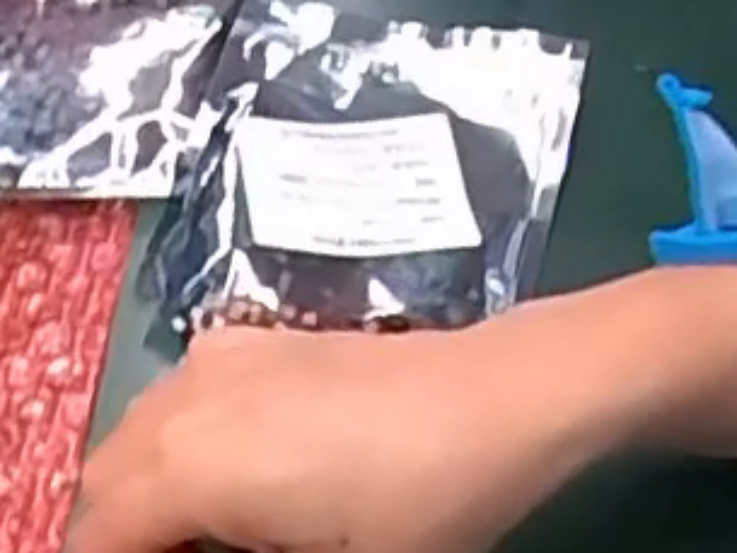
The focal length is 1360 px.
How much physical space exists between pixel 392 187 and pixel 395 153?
0.043 feet

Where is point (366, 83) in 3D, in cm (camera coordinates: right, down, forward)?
(-0.1, -5.4, 38.2)

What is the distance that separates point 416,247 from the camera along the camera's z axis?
1.153 ft

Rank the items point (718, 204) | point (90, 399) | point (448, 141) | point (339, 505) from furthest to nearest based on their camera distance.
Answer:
point (448, 141), point (90, 399), point (718, 204), point (339, 505)

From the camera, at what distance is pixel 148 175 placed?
36.7 centimetres

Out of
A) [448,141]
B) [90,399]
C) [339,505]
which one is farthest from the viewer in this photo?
[448,141]

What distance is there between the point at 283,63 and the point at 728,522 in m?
0.177

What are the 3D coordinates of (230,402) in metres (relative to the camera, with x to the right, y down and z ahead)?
(-0.025, 0.023, 0.247)

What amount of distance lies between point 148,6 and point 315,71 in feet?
0.202

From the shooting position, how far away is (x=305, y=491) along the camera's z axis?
0.235 metres

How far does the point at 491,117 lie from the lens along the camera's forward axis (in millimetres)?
377

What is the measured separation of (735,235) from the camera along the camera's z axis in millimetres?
272

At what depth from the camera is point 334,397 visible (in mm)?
245

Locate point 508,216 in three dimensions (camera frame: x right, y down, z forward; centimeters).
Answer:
(3.6, -1.6, 35.9)

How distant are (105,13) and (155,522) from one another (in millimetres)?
209

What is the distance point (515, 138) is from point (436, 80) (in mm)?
30

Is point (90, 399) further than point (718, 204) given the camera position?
Yes

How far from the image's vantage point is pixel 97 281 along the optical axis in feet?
1.136

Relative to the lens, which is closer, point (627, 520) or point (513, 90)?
point (627, 520)

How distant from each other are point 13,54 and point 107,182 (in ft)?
0.191

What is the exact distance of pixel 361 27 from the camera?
39.6cm

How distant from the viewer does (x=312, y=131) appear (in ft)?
1.227

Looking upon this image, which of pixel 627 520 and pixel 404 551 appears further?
pixel 627 520
